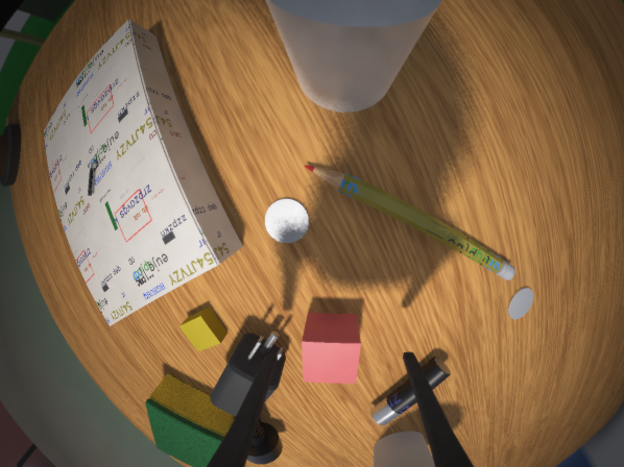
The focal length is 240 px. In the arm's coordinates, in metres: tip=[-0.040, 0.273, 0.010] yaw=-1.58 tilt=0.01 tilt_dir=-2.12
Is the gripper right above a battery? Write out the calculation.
Battery: at (406, 394)
Going straight down, the gripper lands at: (340, 354)
Offset right in the image ≈ 0.045 m
Offset up in the image ≈ -0.054 m
Image right, in the arm's axes = (cos(yaw), sin(yaw)) = (cos(-1.58), sin(-1.58)) = (-0.009, -1.000)
Image up, in the arm's axes = (-sin(yaw), cos(yaw)) = (1.000, -0.009)
Move = offset right × image right + offset up × image up = 0.045 × (-0.009, -1.000) + (-0.054) × (1.000, -0.009) = (-0.054, -0.045) m
New position = tip + move = (-0.040, 0.273) + (-0.054, -0.045) = (-0.094, 0.228) m
Distance to move = √((-0.054)² + (-0.045)²) = 0.070 m
Lined up (within 0.02 m)? 0.070 ≥ 0.02, so no
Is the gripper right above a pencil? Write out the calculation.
Pencil: at (414, 219)
Going straight down, the gripper lands at: (340, 354)
Offset right in the image ≈ 0.038 m
Offset up in the image ≈ 0.064 m
Image right, in the arm's axes = (cos(yaw), sin(yaw)) = (cos(-1.58), sin(-1.58)) = (-0.009, -1.000)
Image up, in the arm's axes = (-sin(yaw), cos(yaw)) = (1.000, -0.009)
Move = offset right × image right + offset up × image up = 0.038 × (-0.009, -1.000) + 0.064 × (1.000, -0.009) = (0.064, -0.039) m
New position = tip + move = (-0.040, 0.273) + (0.064, -0.039) = (0.024, 0.234) m
Distance to move = √(0.064² + (-0.039)²) = 0.075 m
Lined up (within 0.02 m)? 0.075 ≥ 0.02, so no
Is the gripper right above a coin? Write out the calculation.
Coin: at (287, 220)
Going straight down, the gripper lands at: (340, 354)
Offset right in the image ≈ -0.026 m
Offset up in the image ≈ 0.064 m
Image right, in the arm's axes = (cos(yaw), sin(yaw)) = (cos(-1.58), sin(-1.58)) = (-0.009, -1.000)
Image up, in the arm's axes = (-sin(yaw), cos(yaw)) = (1.000, -0.009)
Move = offset right × image right + offset up × image up = -0.026 × (-0.009, -1.000) + 0.064 × (1.000, -0.009) = (0.064, 0.025) m
New position = tip + move = (-0.040, 0.273) + (0.064, 0.025) = (0.024, 0.298) m
Distance to move = √(0.064² + 0.025²) = 0.069 m
Lined up (within 0.02 m)? 0.069 ≥ 0.02, so no
